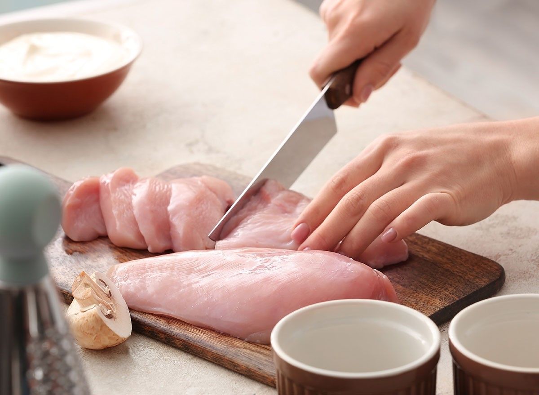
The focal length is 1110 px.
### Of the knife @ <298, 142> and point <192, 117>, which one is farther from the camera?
point <192, 117>

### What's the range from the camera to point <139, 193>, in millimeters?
786 millimeters

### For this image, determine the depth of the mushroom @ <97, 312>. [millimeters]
656 millimeters

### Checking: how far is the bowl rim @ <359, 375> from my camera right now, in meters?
0.535 meters

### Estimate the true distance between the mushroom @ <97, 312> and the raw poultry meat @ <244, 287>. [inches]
3.6 inches

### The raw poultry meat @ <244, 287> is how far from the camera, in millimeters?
682 millimeters

